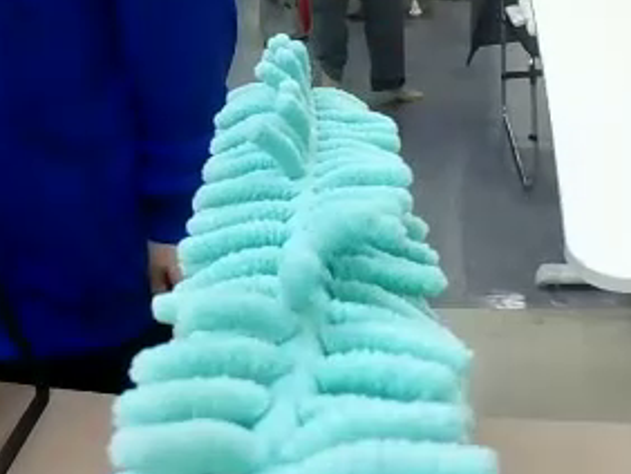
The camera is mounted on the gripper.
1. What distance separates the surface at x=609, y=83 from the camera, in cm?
80.9 centimetres
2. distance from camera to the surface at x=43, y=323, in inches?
29.2 inches
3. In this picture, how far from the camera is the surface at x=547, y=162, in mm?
2199 millimetres
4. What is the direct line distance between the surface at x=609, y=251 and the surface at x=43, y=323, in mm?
514 millimetres
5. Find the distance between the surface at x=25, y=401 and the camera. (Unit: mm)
529 millimetres
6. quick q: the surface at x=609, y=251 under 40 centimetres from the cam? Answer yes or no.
no
